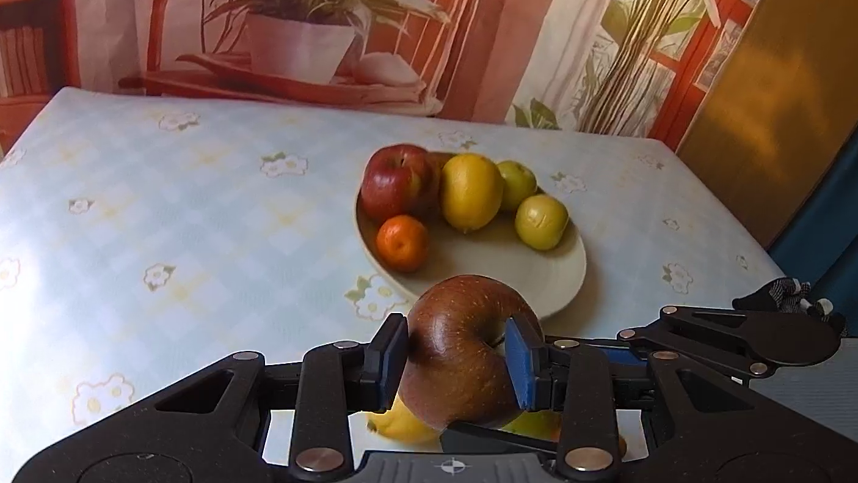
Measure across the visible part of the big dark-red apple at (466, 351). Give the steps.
Physical span: about 5.6 cm
Endpoints: (450, 424), (483, 276)
Span in the image = sqrt((483 - 450)^2 + (424 - 276)^2) = 152 px
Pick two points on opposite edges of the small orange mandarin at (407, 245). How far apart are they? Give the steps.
Physical span: about 3.9 cm
Endpoints: (376, 235), (427, 252)
Span in the image = sqrt((427 - 376)^2 + (252 - 235)^2) = 54 px
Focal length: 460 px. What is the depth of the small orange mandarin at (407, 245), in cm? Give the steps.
Distance from the camera = focal length * physical span / span in the image = 460 * 3.9 / 54 = 33.2 cm
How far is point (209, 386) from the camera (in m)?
0.080
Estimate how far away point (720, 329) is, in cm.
16.5
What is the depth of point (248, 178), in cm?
37.3
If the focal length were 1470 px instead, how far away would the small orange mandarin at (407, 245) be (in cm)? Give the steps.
Distance from the camera = focal length * physical span / span in the image = 1470 * 3.9 / 54 = 106.2 cm
